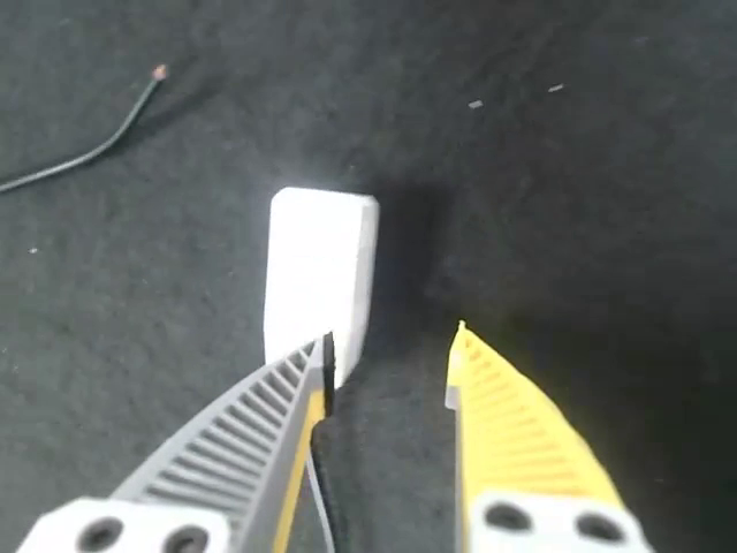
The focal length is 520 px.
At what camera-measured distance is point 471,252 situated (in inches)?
5.53

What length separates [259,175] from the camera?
157 mm

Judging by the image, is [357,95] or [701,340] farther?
[357,95]

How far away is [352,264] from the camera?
128 millimetres

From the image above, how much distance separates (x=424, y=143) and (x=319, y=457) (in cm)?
9.5

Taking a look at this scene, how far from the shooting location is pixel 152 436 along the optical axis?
6.67 inches

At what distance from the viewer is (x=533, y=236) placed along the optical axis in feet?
0.447

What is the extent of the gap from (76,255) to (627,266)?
16.8 centimetres

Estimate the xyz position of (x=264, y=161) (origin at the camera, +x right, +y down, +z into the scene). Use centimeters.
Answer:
(-2.7, -3.2, 15.7)

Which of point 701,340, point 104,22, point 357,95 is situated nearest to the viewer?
point 701,340

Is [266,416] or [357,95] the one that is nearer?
[266,416]

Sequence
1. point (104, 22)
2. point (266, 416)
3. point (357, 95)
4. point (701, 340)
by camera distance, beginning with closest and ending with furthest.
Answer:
1. point (266, 416)
2. point (701, 340)
3. point (357, 95)
4. point (104, 22)

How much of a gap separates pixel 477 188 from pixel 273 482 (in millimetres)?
90

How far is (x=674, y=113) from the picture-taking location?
0.417 ft

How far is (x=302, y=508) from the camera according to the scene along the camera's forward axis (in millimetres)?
155

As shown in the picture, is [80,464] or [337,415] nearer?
[337,415]

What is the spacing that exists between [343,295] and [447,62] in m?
0.069

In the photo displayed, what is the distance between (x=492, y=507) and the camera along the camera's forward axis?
74mm

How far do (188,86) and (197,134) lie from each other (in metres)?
0.015

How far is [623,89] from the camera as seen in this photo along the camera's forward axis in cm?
13.0

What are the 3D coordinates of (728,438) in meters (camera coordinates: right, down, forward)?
(0.089, 0.040, 0.125)

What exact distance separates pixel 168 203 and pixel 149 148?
0.063 feet

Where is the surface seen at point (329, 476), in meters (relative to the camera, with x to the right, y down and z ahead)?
(-0.008, 0.060, 0.153)
